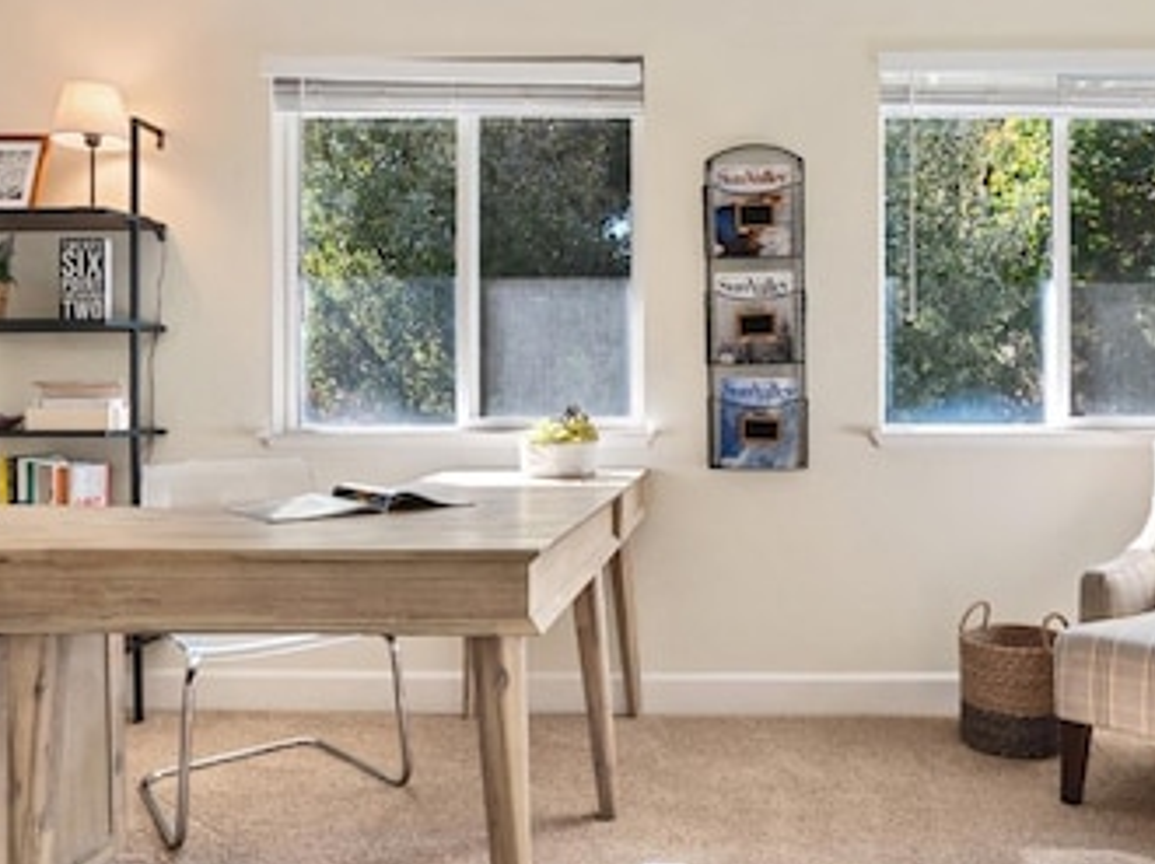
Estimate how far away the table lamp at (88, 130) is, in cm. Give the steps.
Edges: (99, 80), (88, 206)
Physical size ≈ 36.5 cm
Size in the image = √((99 - 88)² + (206 - 80)²) = 126 px
Focal length ≈ 1170 px
Depth = focal length · physical size / size in the image = 1170 · 36.5 / 126 = 338.9 cm
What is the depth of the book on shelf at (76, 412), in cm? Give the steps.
Edges: (24, 414), (128, 414)
Physical size ≈ 30.3 cm
Size in the image = 128 - 24 = 104 px
Depth = focal length · physical size / size in the image = 1170 · 30.3 / 104 = 340.9 cm
